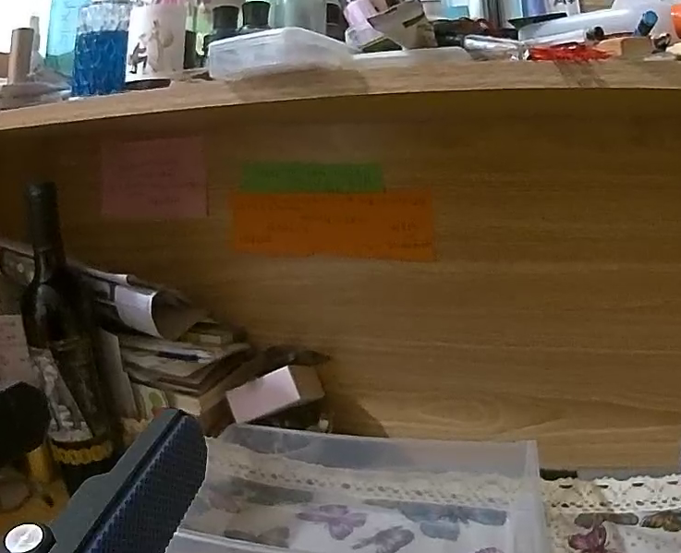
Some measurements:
The spot at pixel (277, 174) lies at roughly 0.553 metres from the camera.
Judging by eye, the spot at pixel (610, 168) is 0.451 metres from the camera.
Going straight from the spot at pixel (277, 174) to the spot at pixel (41, 319) covers 0.263 metres.
In the real scene, the spot at pixel (431, 6) and the spot at pixel (610, 168) are separated by 0.210 metres, point to point.
The distance from the camera to the spot at pixel (41, 319) is 0.443 metres.
From the lens, the spot at pixel (431, 6) is about 0.437 metres away.
Ranking the spot at pixel (506, 234) and the spot at pixel (608, 18) by depth, the farther comes out as the spot at pixel (506, 234).
The spot at pixel (88, 300) appears at a camera distance of 0.475 metres.
